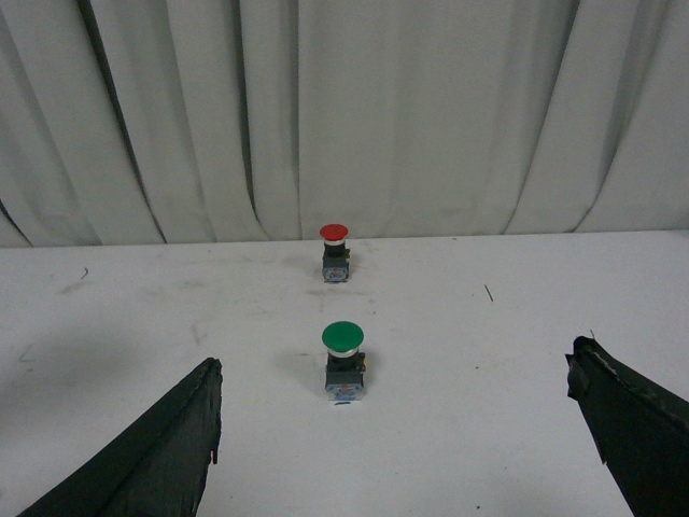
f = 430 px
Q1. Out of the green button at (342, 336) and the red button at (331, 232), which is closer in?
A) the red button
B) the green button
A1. B

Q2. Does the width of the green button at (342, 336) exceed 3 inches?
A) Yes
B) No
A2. B

